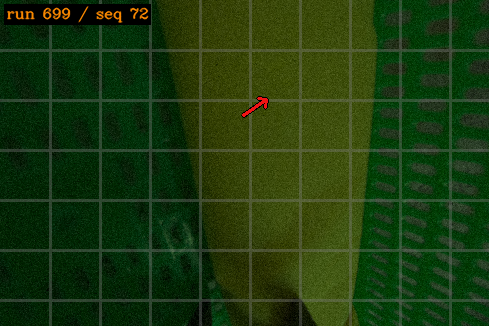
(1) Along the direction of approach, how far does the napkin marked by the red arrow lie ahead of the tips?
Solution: ~6 mm.
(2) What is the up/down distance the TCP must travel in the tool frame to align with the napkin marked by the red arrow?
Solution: Up by 71 mm.
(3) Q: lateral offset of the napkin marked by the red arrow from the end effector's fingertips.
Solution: Right by 4 mm.
